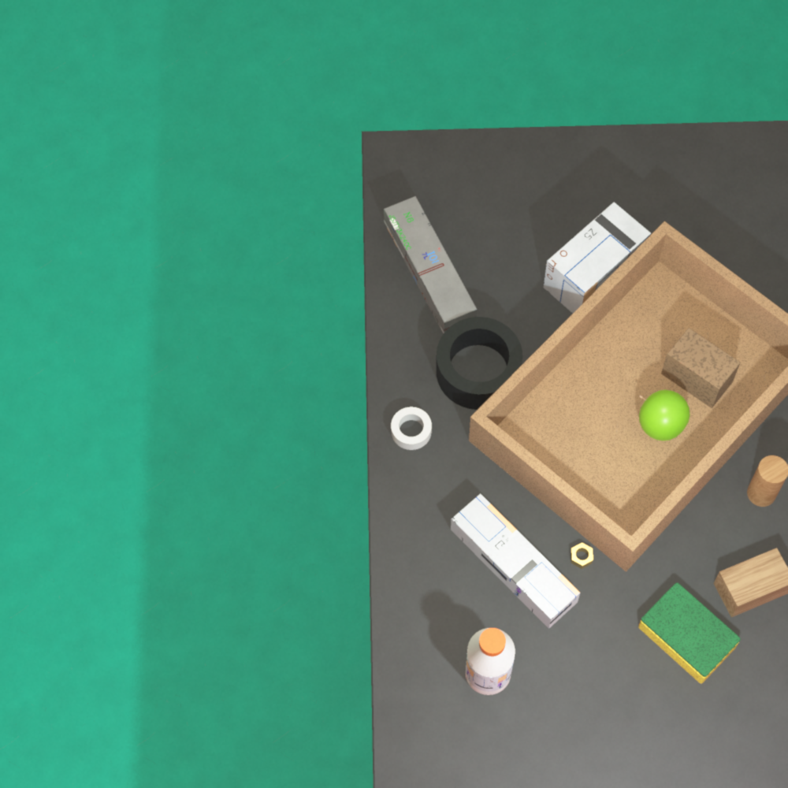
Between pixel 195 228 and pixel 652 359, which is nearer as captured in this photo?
pixel 652 359

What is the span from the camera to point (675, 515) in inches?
83.78

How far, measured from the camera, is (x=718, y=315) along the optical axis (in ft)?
7.392

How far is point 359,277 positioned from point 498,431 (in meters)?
0.976

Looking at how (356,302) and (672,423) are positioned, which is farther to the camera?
(356,302)

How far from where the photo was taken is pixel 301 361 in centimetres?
296.4

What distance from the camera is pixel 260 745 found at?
2683mm

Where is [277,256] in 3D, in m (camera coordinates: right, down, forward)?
(-0.208, -0.246, 3.052)

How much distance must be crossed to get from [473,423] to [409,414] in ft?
0.319

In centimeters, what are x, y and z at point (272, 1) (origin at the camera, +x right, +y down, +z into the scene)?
(-23.4, -75.6, 328.8)

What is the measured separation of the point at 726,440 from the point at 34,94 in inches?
65.65

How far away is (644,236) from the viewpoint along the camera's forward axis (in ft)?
7.291

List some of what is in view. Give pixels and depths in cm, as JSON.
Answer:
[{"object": "block", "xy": [752, 582], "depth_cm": 205.4}]

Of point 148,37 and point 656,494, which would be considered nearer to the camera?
point 656,494

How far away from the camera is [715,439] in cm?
217.9

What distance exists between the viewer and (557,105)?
318.0 cm

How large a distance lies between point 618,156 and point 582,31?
0.961 m

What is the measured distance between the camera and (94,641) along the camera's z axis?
2.757 m
